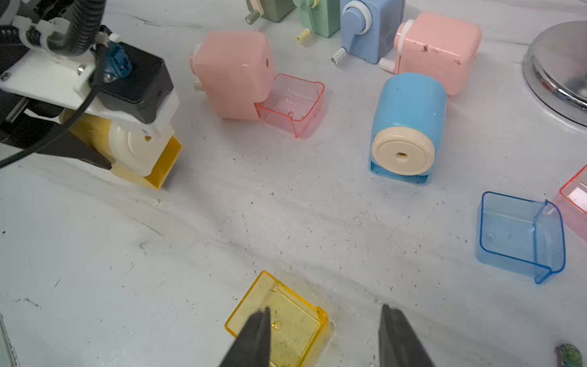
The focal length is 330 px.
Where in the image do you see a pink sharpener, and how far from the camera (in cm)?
(231, 74), 31.5 cm

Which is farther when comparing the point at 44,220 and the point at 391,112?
the point at 44,220

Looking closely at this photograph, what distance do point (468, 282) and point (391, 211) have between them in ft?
0.261

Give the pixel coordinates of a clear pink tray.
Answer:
(293,103)

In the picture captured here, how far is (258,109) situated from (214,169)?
0.073 meters

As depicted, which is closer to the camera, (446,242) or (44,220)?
(446,242)

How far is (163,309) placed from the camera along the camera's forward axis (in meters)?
0.288

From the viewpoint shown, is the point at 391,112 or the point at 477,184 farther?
the point at 477,184

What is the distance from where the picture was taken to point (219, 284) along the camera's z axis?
0.291 m

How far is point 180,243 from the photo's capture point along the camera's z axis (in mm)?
313

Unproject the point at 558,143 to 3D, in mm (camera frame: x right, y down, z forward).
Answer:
(266, -37, 307)

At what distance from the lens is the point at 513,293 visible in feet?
0.831

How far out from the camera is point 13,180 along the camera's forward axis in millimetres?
374

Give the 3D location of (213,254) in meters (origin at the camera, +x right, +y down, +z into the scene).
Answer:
(-0.067, 0.055, 0.304)

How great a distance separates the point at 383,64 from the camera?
379 mm

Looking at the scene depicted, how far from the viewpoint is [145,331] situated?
0.283m

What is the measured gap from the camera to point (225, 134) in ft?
1.205

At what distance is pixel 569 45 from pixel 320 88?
287 mm

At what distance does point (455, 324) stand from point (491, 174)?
134 mm
